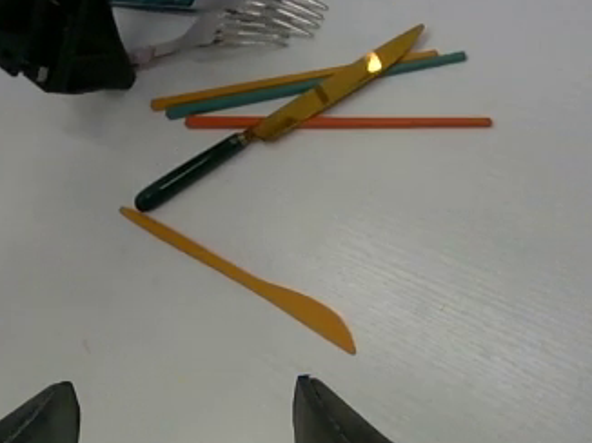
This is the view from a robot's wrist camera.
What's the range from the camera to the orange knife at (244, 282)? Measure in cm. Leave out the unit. 39.8
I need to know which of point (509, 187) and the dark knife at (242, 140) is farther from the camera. dark knife at (242, 140)
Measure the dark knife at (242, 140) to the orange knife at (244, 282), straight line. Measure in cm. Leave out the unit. 8.5
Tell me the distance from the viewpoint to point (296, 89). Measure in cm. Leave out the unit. 42.7
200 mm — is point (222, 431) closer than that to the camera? no
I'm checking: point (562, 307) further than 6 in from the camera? yes
